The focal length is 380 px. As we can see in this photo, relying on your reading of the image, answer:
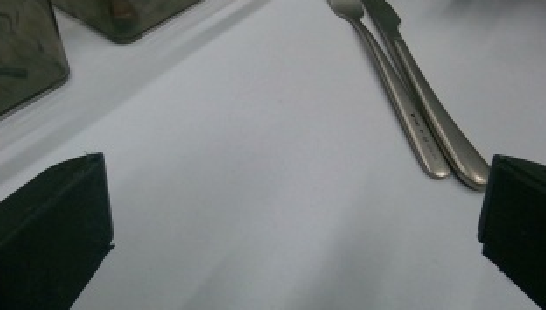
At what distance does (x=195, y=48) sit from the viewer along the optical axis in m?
0.217

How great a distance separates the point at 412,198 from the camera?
17.3 centimetres

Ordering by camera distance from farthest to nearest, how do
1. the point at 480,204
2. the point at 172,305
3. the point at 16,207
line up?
1. the point at 480,204
2. the point at 172,305
3. the point at 16,207

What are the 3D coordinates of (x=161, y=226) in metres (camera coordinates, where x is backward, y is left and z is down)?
(-0.146, 0.043, 0.028)

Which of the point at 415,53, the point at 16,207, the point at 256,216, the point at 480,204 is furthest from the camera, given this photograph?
the point at 415,53

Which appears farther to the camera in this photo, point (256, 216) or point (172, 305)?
point (256, 216)

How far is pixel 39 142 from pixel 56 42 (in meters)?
0.047

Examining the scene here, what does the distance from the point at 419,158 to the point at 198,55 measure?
131mm

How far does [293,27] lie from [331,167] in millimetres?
113

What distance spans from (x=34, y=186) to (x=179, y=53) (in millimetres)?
157

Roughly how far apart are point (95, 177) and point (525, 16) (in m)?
0.344

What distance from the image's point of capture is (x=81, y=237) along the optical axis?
7.3 cm

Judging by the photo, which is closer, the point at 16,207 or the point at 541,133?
the point at 16,207

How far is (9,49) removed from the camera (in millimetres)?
152

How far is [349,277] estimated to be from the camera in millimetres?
145

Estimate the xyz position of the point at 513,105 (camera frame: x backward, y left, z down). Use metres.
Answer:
(-0.226, -0.142, -0.029)

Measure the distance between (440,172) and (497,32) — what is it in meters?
0.163

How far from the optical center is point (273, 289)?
0.453 ft

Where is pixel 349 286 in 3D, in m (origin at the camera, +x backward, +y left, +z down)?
(-0.143, -0.028, 0.049)

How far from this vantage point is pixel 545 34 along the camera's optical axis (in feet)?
0.938

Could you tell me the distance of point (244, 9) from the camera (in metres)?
0.250

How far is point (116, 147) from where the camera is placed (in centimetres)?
16.6

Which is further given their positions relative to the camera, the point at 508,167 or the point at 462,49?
the point at 462,49
